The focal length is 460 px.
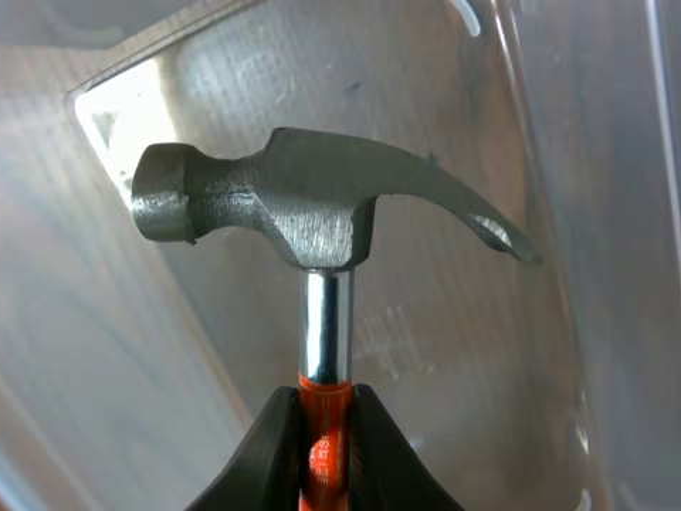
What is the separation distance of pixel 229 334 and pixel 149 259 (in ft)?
0.169

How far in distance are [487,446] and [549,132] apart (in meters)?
0.150

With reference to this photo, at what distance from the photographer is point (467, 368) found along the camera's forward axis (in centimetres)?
21.0

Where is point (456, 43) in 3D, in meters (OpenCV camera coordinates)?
(0.038, -0.071, 0.154)

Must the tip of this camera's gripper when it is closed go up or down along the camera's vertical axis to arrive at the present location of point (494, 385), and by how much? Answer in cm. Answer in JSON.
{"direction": "down", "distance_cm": 2.4}

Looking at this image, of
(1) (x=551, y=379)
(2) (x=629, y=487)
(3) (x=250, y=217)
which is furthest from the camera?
(2) (x=629, y=487)

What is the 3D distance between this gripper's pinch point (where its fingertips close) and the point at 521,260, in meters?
0.118

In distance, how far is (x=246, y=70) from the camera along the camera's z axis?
0.545ft

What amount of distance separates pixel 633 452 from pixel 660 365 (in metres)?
0.049

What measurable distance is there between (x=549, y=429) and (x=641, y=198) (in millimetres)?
113

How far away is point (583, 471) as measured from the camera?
0.227 m

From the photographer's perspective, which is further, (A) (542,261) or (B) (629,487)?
(B) (629,487)

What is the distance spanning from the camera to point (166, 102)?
17.5 cm

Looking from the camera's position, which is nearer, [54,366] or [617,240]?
[617,240]

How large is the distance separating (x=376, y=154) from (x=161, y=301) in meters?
0.173

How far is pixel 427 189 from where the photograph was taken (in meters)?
0.078

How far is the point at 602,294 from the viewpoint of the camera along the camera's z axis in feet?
0.612

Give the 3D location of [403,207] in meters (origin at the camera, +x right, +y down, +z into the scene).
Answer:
(0.024, -0.019, 0.181)

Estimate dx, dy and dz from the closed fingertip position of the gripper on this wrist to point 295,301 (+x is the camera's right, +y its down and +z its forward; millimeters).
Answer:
(-15, -14, 112)

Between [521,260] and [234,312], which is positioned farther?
[234,312]

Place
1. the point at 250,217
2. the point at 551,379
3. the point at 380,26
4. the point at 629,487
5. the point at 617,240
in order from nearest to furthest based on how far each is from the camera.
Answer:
the point at 250,217 → the point at 380,26 → the point at 617,240 → the point at 551,379 → the point at 629,487

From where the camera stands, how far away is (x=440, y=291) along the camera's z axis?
7.68 inches

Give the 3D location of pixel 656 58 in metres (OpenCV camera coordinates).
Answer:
(0.099, -0.062, 0.149)

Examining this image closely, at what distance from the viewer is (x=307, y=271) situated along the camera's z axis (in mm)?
80

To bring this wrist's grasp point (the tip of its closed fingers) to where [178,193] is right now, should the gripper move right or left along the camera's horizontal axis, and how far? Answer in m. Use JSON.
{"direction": "left", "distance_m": 0.020}

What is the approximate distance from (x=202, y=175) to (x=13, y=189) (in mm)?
181

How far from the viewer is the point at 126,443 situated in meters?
0.266
